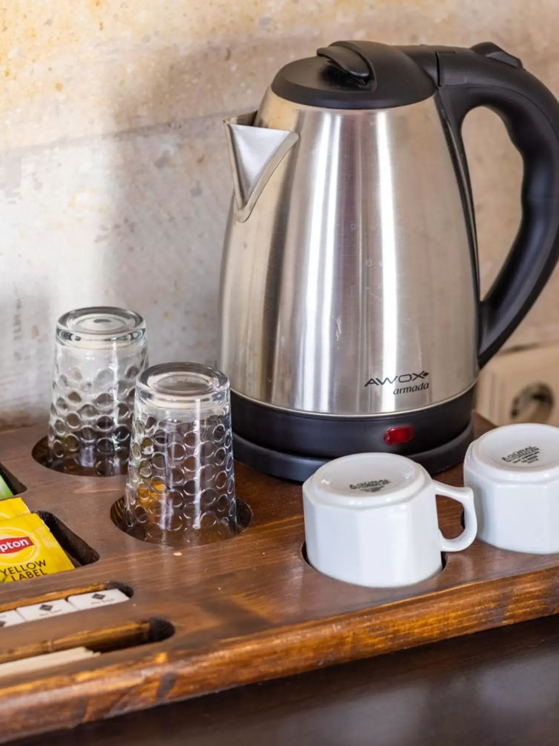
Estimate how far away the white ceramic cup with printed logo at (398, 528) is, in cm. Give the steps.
Edges: (304, 519), (476, 519)
Physical span ≈ 8.6 cm
Span in the image = 476 − 304 = 172 px
Focal length ≈ 3200 px
Distance from the camera = focal length × physical span / span in the image = 3200 × 8.6 / 172 = 160.0 cm
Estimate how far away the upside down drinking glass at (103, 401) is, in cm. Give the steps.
Edges: (105, 306), (91, 473)
Physical span ≈ 9.1 cm
Span in the image = √((105 − 91)² + (473 − 306)²) = 168 px
Distance from the camera = focal length × physical span / span in the image = 3200 × 9.1 / 168 = 173.3 cm
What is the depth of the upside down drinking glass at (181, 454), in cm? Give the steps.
Edges: (181, 362), (180, 547)
Physical span ≈ 9.6 cm
Span in the image = √((181 − 180)² + (547 − 362)²) = 185 px
Distance from the camera = focal length × physical span / span in the image = 3200 × 9.6 / 185 = 166.1 cm
